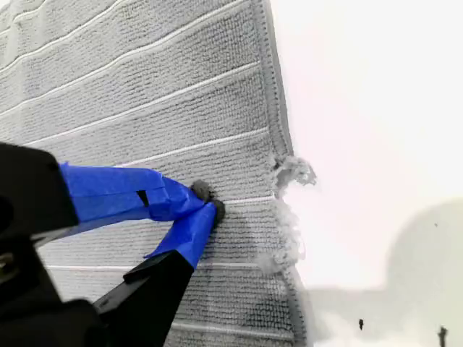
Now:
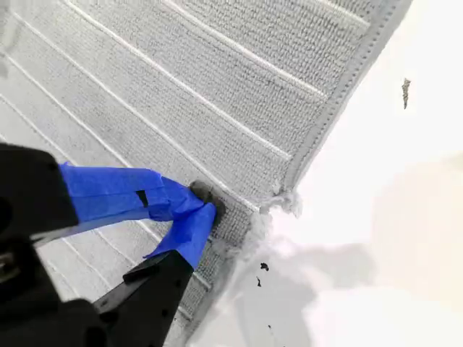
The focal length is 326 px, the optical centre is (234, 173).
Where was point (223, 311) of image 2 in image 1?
out of view
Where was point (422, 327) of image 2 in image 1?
out of view
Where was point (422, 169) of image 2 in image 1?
out of view
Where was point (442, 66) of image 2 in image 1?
out of view
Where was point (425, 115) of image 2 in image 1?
out of view
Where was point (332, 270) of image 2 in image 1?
out of view
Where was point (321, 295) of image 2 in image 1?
out of view
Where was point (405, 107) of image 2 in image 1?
out of view
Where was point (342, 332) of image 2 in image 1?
out of view
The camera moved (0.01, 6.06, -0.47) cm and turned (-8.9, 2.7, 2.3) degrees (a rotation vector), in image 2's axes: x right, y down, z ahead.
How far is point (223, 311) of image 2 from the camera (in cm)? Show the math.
In image 1: out of view, so can't triangulate
Depth by eye ~ 17.4 cm
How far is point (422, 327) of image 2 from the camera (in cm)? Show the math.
In image 1: out of view, so can't triangulate
Depth by eye ~ 12.7 cm
